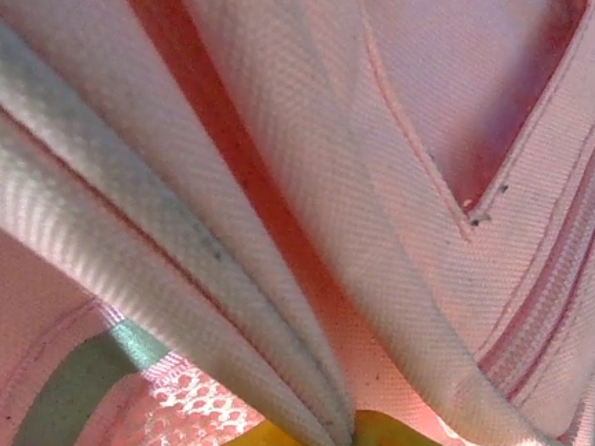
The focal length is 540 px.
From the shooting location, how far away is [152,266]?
64 millimetres

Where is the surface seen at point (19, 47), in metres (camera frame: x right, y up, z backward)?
(-0.028, 0.018, -0.056)

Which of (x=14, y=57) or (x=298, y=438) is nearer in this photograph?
(x=14, y=57)

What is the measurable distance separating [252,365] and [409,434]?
0.091 ft

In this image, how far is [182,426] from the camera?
10.4 centimetres

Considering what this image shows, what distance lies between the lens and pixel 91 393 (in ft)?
0.336

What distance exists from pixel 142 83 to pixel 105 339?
0.057m

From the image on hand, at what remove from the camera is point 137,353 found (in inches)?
4.08

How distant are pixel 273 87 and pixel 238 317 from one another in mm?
31

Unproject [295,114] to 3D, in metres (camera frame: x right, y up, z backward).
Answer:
(0.000, 0.015, -0.075)

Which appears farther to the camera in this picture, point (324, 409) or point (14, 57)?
point (324, 409)

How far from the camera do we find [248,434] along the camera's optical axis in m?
0.078

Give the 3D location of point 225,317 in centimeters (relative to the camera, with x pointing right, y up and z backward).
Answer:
(-0.9, -1.2, -7.0)

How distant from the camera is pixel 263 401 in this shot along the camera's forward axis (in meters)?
0.072

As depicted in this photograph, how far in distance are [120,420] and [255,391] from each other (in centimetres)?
4.7

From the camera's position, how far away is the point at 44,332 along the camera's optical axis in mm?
97

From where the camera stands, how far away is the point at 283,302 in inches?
2.89

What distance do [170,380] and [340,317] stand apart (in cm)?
3.8

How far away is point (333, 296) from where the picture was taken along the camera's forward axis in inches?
3.62
